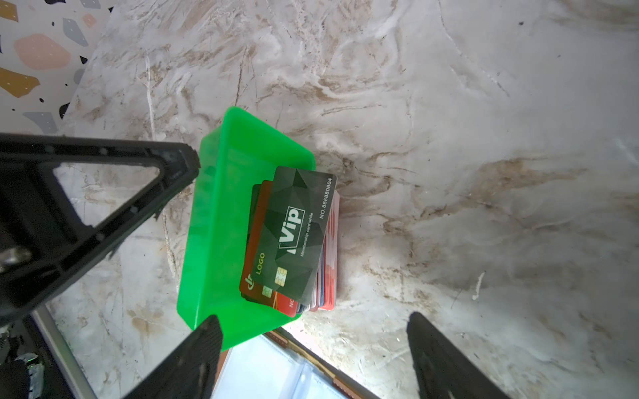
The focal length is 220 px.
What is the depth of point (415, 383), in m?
0.154
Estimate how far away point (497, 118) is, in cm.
16.1
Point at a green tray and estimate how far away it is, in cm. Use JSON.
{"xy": [245, 148], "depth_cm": 16.1}
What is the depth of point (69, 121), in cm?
37.6
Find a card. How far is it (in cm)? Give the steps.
Pixel: (298, 211)
Edges: (263, 227), (324, 240)
Size in pixels = √((324 - 263)² + (240 - 227)²) = 62 px
Physical size ≈ 4.6 cm
Depth = focal length · physical size / size in pixels = 220 · 4.6 / 62 = 16.3 cm
